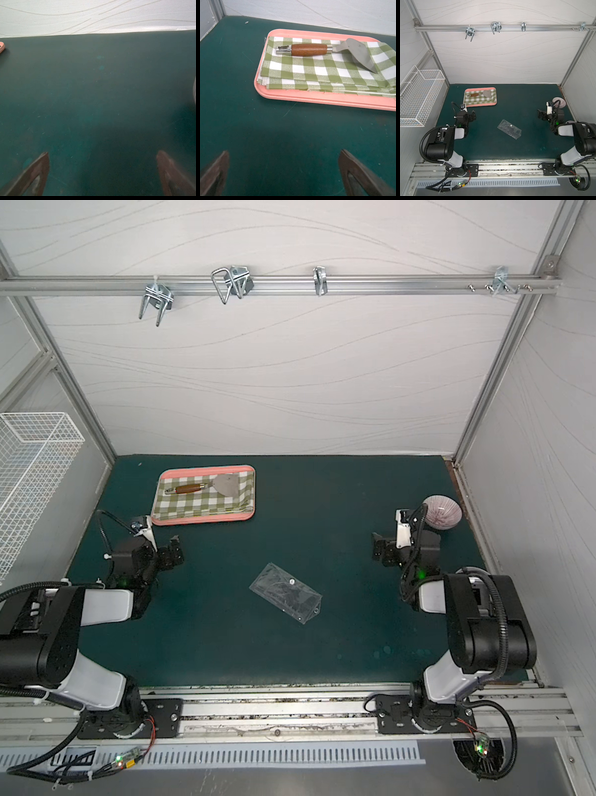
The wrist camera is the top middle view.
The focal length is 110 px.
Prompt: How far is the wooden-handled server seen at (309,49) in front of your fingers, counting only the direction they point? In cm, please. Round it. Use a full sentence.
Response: Moving straight along its axis, the tool tip reaches the level of the wooden-handled server seen at (309,49) after 19 centimetres.

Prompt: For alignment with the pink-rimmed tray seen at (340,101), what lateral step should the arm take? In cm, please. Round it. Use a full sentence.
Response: The lateral offset of the pink-rimmed tray seen at (340,101) from the gripper fingertips is 10 centimetres right.

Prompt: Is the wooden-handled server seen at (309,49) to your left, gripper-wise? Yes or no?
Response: no

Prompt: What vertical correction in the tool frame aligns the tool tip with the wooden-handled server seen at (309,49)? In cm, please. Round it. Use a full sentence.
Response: Viewed through the wrist-mounted camera, the wooden-handled server seen at (309,49) is displaced vertically from the gripper's boresight by 6 centimetres up.

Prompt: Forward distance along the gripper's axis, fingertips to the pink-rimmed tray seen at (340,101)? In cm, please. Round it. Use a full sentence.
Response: Measured along the approach axis, the fingertips are short of the pink-rimmed tray seen at (340,101) by 10 centimetres.

